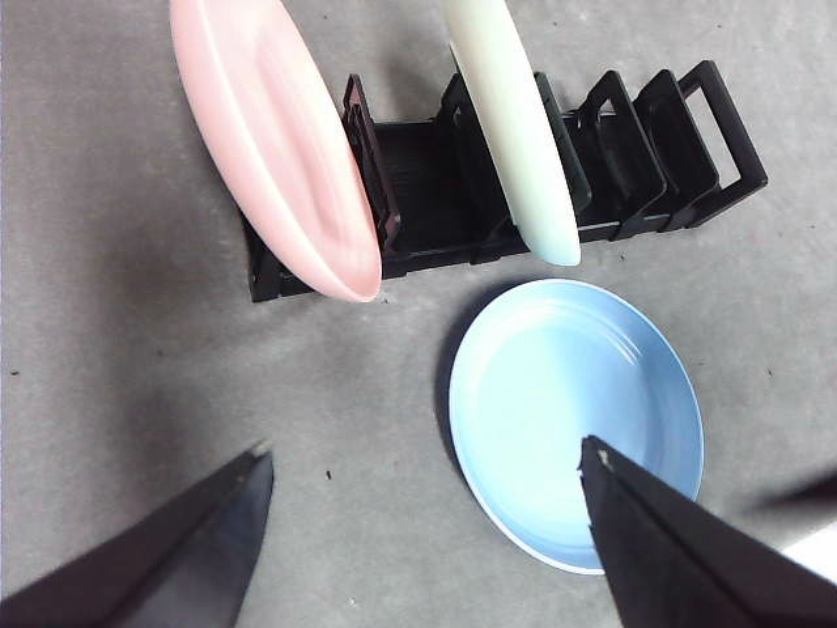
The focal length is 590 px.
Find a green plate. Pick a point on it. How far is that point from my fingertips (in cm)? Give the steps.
Where the fingertips would meet: at (433, 457), depth ≈ 12.3 cm
Green plate: at (510, 118), depth ≈ 29.1 cm
Forward = object depth - fingertip depth = 29.1 - 12.3 = 16.8 cm
Right of the fingertips ≈ 3.9 cm
Down from the fingertips ≈ -12.6 cm
Total distance = sqrt(forward^2 + right^2 + down^2) = sqrt(16.8^2 + 3.9^2 + (-12.6)^2) = 21.4 cm
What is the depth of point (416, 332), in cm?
41.2
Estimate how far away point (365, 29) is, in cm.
48.3
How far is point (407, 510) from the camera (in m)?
0.369
